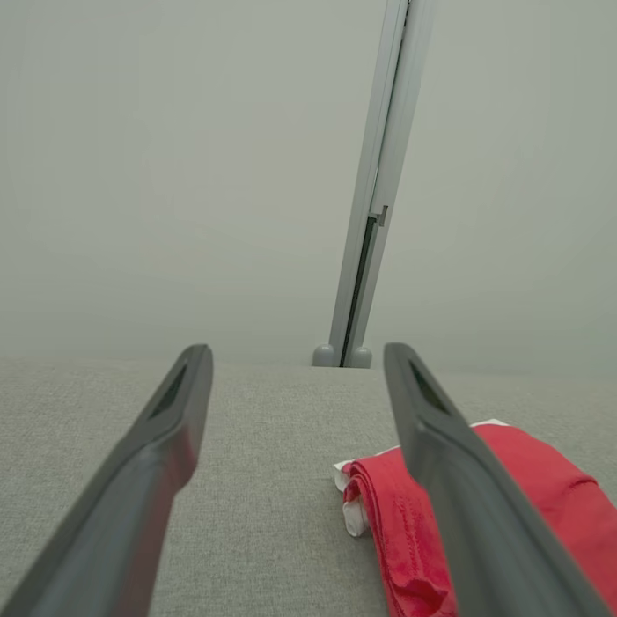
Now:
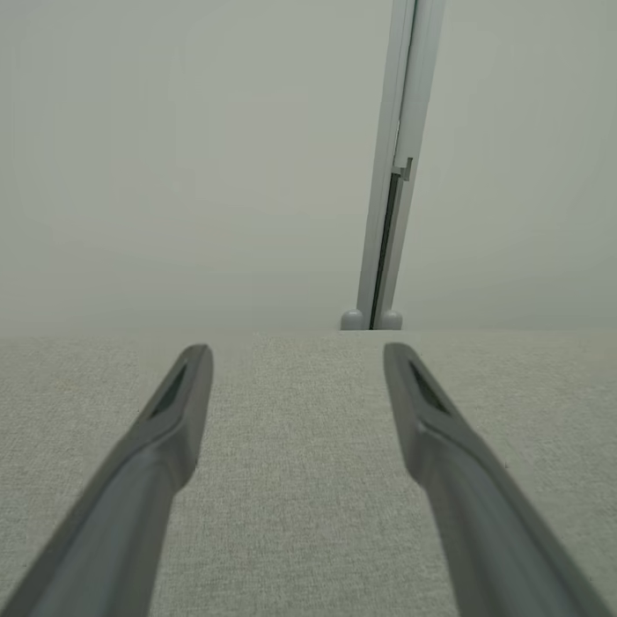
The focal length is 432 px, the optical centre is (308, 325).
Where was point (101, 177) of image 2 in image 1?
[87, 202]
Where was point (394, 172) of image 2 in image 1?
[371, 216]
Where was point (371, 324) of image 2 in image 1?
[342, 361]
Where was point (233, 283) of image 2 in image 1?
[210, 313]
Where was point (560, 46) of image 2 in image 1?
[526, 115]
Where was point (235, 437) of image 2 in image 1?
[205, 468]
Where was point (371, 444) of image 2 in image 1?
[335, 480]
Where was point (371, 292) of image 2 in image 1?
[344, 329]
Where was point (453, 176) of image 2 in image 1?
[425, 225]
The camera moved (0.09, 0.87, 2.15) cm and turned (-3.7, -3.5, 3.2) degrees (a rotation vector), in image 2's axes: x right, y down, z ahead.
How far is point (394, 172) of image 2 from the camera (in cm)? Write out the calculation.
In image 1: (371, 216)
Lens distortion: small
Without the rotation = (371, 216) rotated by (3.7, 3.5, -3.2) degrees = (393, 180)
Parallax in y = 180 - 172 = 8 px, too small to triangulate
Estimated depth ≈ 69.0 cm
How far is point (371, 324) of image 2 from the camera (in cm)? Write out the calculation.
In image 1: (342, 361)
Lens distortion: small
Without the rotation = (342, 361) rotated by (3.7, 3.5, -3.2) degrees = (370, 330)
Parallax in y = 330 - 324 = 6 px, too small to triangulate
Estimated depth ≈ 81.6 cm
